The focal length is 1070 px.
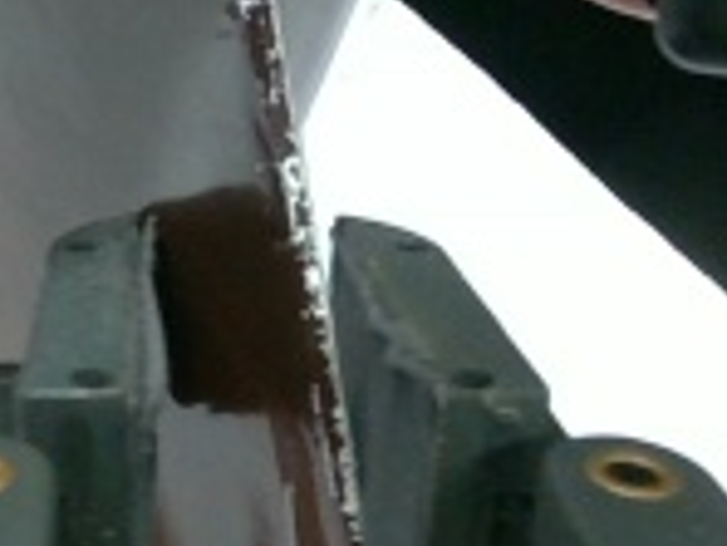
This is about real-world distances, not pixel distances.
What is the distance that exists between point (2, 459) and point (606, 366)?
34.7 centimetres

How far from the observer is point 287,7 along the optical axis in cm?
29.7

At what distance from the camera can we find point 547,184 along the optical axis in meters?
0.458

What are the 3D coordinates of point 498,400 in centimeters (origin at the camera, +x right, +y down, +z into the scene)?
(0.9, 0.9, 7.9)

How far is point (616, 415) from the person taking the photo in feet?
1.260

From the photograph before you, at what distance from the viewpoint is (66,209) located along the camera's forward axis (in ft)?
0.385

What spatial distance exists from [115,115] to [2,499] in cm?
4.9

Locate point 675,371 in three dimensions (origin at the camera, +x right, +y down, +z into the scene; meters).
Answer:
(0.108, 0.035, 0.408)

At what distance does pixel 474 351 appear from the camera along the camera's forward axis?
0.279 feet

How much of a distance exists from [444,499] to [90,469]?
1.00 inches

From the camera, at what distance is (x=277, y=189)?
3.55 inches

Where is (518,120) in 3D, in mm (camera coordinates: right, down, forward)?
(64, -66, 482)

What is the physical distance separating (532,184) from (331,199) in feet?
0.305

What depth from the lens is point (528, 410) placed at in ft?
0.261

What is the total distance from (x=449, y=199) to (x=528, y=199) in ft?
0.119

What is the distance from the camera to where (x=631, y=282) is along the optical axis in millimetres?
434

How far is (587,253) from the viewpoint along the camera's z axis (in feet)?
1.434
